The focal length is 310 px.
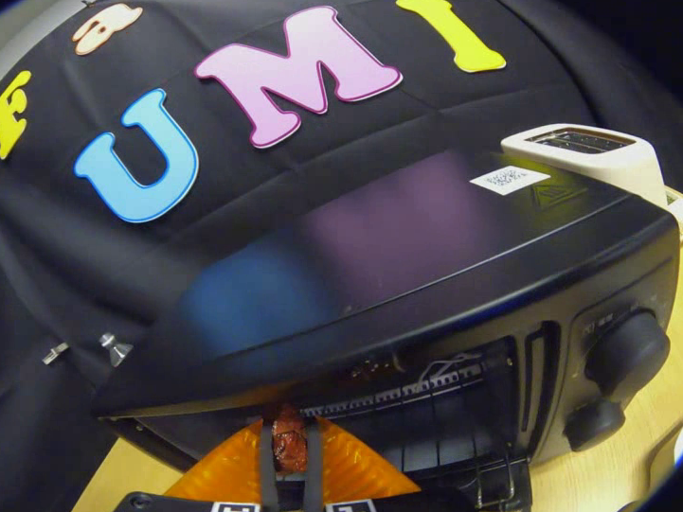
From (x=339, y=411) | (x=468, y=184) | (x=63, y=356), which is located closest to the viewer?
(x=468, y=184)

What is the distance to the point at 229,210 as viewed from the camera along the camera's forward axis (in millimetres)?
635

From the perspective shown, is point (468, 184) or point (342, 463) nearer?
point (342, 463)

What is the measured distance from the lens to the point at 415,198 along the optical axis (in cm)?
17.2

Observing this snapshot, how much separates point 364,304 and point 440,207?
0.073 metres

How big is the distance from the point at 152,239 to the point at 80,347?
1.661 ft

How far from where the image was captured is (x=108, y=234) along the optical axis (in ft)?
2.064

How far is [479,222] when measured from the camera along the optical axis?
0.111m

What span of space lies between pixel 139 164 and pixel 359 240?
67.3cm

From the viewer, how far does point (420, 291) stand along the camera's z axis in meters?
0.093

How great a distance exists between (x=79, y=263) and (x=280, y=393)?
873mm

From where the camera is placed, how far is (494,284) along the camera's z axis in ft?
0.257

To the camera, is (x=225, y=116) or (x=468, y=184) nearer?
(x=468, y=184)

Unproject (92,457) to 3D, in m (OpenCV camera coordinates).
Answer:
(-0.759, 0.714, 0.521)

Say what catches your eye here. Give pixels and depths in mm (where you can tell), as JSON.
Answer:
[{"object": "black toaster oven", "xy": [429, 320], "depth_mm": 80}, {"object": "white toaster", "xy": [585, 157]}, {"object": "table", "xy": [628, 481]}]

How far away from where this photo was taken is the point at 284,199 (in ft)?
2.070

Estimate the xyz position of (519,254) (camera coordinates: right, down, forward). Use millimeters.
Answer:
(54, -3, 83)

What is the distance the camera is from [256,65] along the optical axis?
0.519 metres
